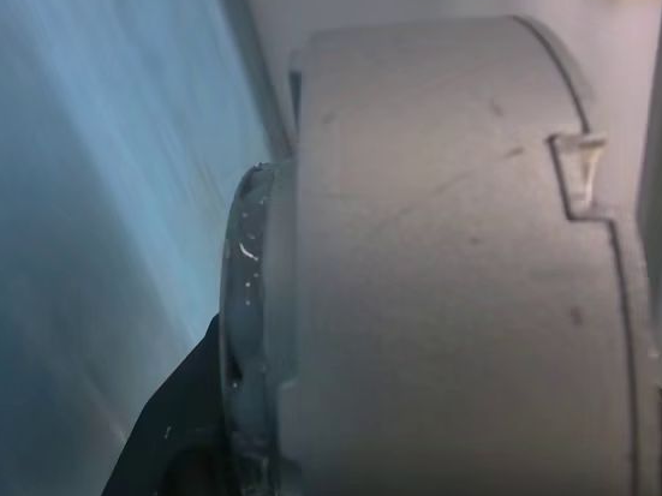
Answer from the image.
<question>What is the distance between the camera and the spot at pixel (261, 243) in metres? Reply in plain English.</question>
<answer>Around 0.066 m.</answer>
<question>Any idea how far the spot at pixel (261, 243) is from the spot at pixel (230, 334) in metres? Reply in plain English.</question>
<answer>Roughly 0.013 m in a straight line.</answer>
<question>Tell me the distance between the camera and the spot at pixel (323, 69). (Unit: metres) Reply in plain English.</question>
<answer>I'd say 0.065 m.</answer>
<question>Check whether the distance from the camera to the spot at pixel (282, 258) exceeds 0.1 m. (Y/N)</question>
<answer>N</answer>
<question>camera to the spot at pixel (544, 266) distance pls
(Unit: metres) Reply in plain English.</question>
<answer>The depth is 0.055 m.</answer>
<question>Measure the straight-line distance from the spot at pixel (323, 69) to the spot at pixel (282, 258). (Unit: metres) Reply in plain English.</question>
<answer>Around 0.027 m, point to point.</answer>
